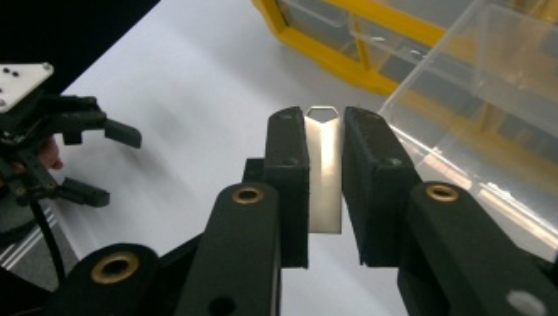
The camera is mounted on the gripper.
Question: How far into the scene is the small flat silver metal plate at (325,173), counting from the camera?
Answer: About 0.096 meters.

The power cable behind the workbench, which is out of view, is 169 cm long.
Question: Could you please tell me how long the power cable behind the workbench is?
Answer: The power cable behind the workbench is 169 cm long.

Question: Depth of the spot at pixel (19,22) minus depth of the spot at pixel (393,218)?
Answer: Around 0.814 meters, I think.

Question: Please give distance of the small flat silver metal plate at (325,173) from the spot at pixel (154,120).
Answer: roughly 0.416 meters

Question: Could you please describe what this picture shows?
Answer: A black robotic gripper holds a thin, pale metallic strip with a small wire loop at its end above a white surface, with a clear plastic container and a yellow-framed one nearby and another black gripper on the left.

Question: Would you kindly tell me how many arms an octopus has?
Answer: An octopus has eight arms.

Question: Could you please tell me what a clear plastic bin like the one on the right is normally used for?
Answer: It is normally used for storing and organising items.

